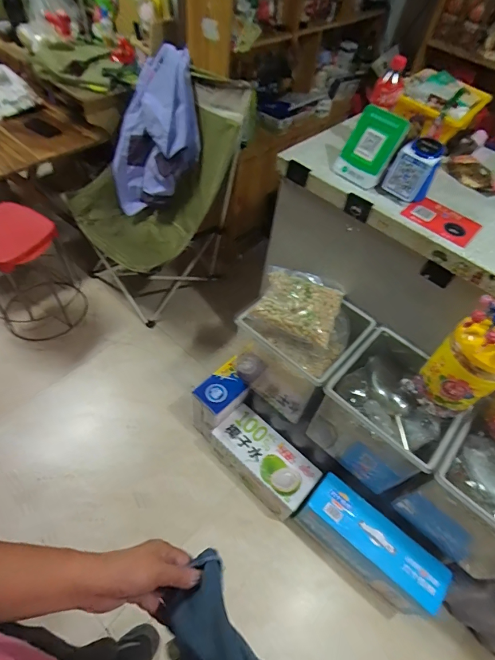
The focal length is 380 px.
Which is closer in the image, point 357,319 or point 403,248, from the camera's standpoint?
point 403,248

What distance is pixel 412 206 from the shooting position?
0.891 metres

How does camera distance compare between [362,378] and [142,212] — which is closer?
[362,378]

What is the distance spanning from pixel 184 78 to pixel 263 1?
0.389m

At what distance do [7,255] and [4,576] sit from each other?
1.313m

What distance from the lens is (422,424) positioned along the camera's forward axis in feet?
3.336

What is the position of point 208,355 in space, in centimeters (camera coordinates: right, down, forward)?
(-18.5, 12.0, 177.5)

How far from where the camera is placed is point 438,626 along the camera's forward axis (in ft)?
3.799

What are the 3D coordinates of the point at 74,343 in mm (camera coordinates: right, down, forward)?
(-829, 65, 1804)

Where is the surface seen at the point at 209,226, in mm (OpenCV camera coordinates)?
(-173, -477, 1736)

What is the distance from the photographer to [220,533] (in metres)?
1.305

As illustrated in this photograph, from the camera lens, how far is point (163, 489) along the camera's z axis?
4.506 feet

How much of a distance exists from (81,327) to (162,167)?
0.839 metres

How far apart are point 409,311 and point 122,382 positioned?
4.009ft

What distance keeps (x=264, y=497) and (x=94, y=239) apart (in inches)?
51.53

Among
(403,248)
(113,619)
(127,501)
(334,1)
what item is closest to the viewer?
(403,248)

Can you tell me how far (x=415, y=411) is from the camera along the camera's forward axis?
0.988 meters

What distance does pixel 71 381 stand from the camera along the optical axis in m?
1.644

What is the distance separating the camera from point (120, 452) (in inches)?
57.05

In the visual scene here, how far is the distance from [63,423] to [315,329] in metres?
1.138

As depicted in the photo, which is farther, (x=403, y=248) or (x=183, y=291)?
(x=183, y=291)

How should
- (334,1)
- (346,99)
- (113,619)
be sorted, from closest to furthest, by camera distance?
(113,619) → (334,1) → (346,99)

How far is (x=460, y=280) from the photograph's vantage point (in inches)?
33.56
